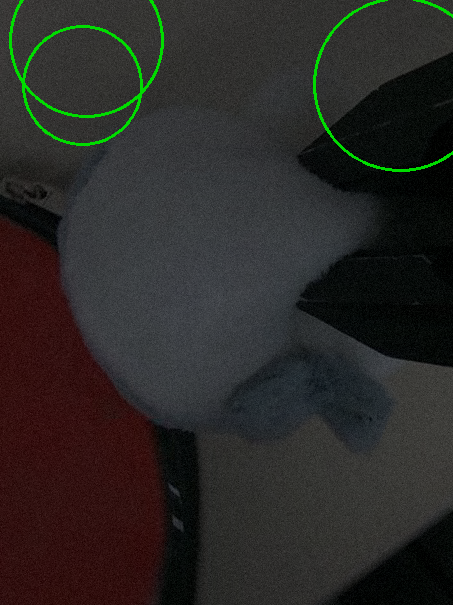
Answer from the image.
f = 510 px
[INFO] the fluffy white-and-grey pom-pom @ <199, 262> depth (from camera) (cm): 7.3
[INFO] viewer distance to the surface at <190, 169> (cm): 7.5
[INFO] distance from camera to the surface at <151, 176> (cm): 7.7
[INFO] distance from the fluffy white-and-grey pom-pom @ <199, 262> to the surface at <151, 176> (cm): 1.6
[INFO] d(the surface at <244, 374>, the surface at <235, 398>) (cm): 0.6
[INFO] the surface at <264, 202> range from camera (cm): 7.1
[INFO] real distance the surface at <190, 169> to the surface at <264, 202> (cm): 1.3
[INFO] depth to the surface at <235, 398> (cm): 8.9
